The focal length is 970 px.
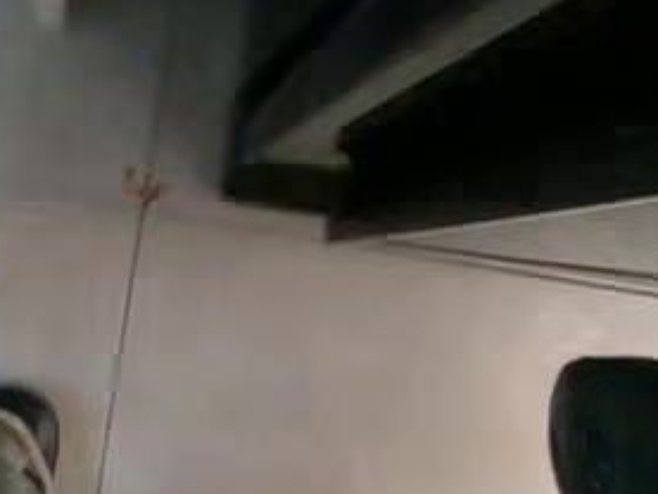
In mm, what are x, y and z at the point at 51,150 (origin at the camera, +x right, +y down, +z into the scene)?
(-173, -60, 586)

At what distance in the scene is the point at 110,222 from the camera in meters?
0.60

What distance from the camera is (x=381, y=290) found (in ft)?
2.05

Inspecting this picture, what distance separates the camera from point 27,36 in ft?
1.89

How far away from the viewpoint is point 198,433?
601 millimetres

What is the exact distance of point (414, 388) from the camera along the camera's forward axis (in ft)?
2.07

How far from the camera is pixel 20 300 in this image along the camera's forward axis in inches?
22.85

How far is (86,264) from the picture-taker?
0.59 metres

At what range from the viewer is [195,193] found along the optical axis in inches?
23.69

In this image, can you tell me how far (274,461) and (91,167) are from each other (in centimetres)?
22.0

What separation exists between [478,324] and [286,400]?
0.13 meters

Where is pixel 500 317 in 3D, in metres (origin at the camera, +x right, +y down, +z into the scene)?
(0.107, 0.046, 0.645)

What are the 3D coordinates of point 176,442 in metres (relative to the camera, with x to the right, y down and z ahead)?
(-0.096, 0.124, 0.597)

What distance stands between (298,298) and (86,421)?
15.5cm

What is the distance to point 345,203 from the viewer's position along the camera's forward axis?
596mm

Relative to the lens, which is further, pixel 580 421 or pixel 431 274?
pixel 431 274

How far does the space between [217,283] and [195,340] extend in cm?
3.9

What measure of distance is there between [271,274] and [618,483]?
52.0 centimetres

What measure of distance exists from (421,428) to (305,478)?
3.21 inches
